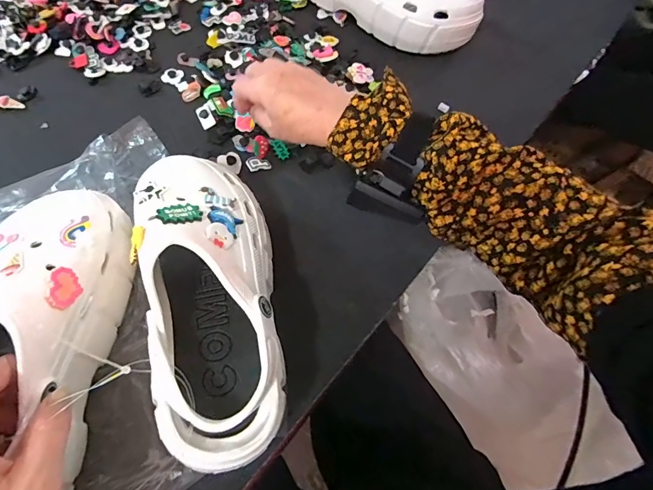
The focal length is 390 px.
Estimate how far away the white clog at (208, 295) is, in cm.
29.7
